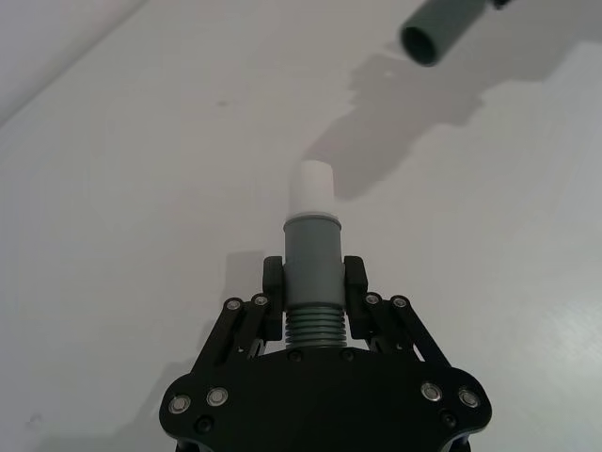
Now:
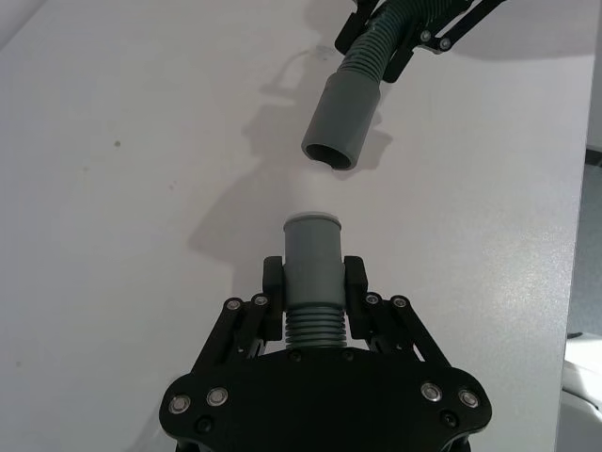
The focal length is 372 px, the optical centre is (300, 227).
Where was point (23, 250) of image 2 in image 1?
[175, 175]
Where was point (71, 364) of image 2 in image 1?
[191, 278]
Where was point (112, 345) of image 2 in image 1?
[226, 273]
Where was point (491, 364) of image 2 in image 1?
[587, 418]
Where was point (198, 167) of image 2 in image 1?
[332, 145]
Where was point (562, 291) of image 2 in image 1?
out of view
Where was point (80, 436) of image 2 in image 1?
[185, 338]
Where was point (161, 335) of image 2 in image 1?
hidden
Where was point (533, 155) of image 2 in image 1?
out of view
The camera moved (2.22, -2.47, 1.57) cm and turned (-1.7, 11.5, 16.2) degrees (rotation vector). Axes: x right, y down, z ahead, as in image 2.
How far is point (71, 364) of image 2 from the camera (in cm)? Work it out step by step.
Match in image 1: (191, 278)
Lens distortion: small
With the camera's turn undone = (191, 278) rotated by (1.7, -11.5, -16.2) degrees = (125, 312)
Parallax in x = 125 - 71 = 54 px
Pixels from centre = 125 - 300 = -175 px
Depth = (focal length * move right - pixels from centre * move ahead) / parallax = (372 * 2.22 - (-175) * 1.57) / 54 = (825.84 - (-274.75)) / 54 = 1100.59 / 54 = 20.4 cm
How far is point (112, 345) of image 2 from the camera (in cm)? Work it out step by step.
Match in image 1: (226, 273)
Lens distortion: small
With the camera's turn undone = (226, 273) rotated by (1.7, -11.5, -16.2) degrees = (161, 295)
Parallax in y = 295 - 345 = -50 px
Pixels from centre = 295 - 227 = 68 px
Depth = (focal length * move down - pixels from centre * move ahead) / parallax = (372 * (-2.47) - 68 * 1.57) / (-50) = (-918.84 - 106.76) / (-50) = -1025.6 / (-50) = 20.5 cm
